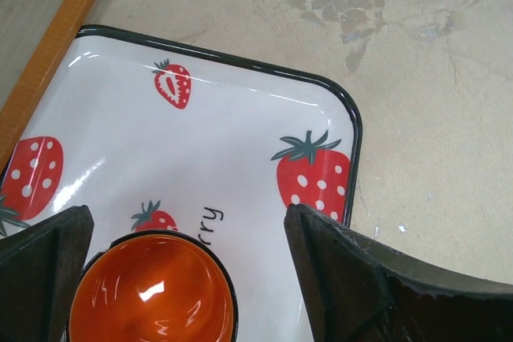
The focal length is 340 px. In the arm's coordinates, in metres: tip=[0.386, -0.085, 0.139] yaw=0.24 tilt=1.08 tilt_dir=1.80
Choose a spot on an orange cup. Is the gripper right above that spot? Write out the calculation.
Orange cup: pixel (154, 295)
Going straight down, the gripper lands at: (193, 226)
Error right in the image ≈ -0.028 m
Error up in the image ≈ -0.051 m
Image right, in the arm's axes = (cos(yaw), sin(yaw)) = (cos(0.24), sin(0.24)) = (0.971, 0.238)
Image up, in the arm's axes = (-sin(yaw), cos(yaw)) = (-0.238, 0.971)
Move = error right × image right + error up × image up = -0.028 × (0.971, 0.238) + (-0.051) × (-0.238, 0.971) = (-0.015, -0.056) m
New position = tip + move = (0.386, -0.085) + (-0.015, -0.056) = (0.371, -0.141) m
Length of the move = √((-0.015)² + (-0.056)²) = 0.058 m
Lined up (within 0.02 m)? 0.058 ≥ 0.02, so no
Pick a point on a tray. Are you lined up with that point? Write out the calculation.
Tray: pixel (223, 145)
Going straight down, the gripper lands at: (193, 226)
Error right in the image ≈ 0.023 m
Error up in the image ≈ 0.064 m
Image right, in the arm's axes = (cos(yaw), sin(yaw)) = (cos(0.24), sin(0.24)) = (0.971, 0.238)
Image up, in the arm's axes = (-sin(yaw), cos(yaw)) = (-0.238, 0.971)
Move = error right × image right + error up × image up = 0.023 × (0.971, 0.238) + 0.064 × (-0.238, 0.971) = (0.007, 0.068) m
New position = tip + move = (0.386, -0.085) + (0.007, 0.068) = (0.393, -0.017) m
Length of the move = √(0.007² + 0.068²) = 0.068 m
Lined up (within 0.02 m)? 0.068 ≥ 0.02, so no
